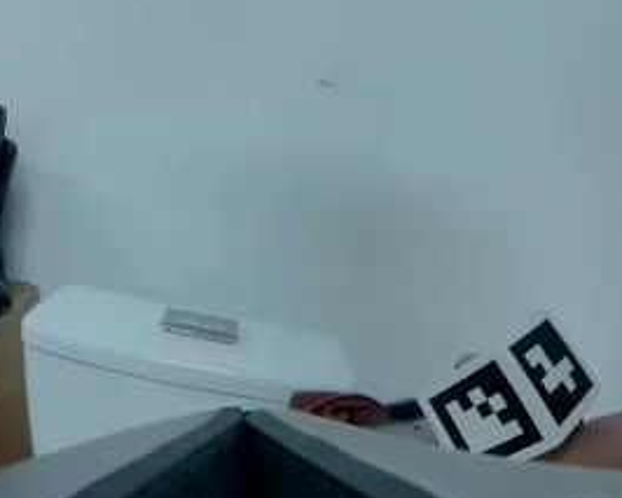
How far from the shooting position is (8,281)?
445mm

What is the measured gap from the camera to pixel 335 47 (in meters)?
0.472

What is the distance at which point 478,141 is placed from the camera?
54.4 centimetres

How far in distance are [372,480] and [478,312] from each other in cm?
61.2

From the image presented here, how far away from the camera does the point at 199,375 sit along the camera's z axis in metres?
0.311

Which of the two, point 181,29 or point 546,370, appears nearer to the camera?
point 546,370

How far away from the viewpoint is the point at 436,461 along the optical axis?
0.077 m

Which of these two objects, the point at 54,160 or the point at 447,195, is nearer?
the point at 54,160

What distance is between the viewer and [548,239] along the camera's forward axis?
61.1 cm

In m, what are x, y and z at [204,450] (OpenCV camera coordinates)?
(-0.026, 0.052, 0.080)

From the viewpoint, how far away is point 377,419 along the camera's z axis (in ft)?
0.994

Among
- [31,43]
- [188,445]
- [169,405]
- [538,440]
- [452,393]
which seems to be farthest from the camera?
[31,43]

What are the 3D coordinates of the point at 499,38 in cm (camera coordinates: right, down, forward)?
(32.2, -34.1, 51.6)

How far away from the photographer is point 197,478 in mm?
77

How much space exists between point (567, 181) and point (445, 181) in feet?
0.879

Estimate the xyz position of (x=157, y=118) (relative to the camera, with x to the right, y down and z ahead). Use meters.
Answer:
(-0.211, -0.187, 0.447)

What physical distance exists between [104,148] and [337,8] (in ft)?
1.308

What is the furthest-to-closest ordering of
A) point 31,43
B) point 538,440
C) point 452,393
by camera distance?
point 31,43 → point 452,393 → point 538,440

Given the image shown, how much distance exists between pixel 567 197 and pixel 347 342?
1.585 ft

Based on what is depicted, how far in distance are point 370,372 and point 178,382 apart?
375mm

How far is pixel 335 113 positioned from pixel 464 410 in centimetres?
41.7

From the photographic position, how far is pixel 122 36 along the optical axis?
1.348ft

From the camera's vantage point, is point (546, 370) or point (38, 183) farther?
point (38, 183)
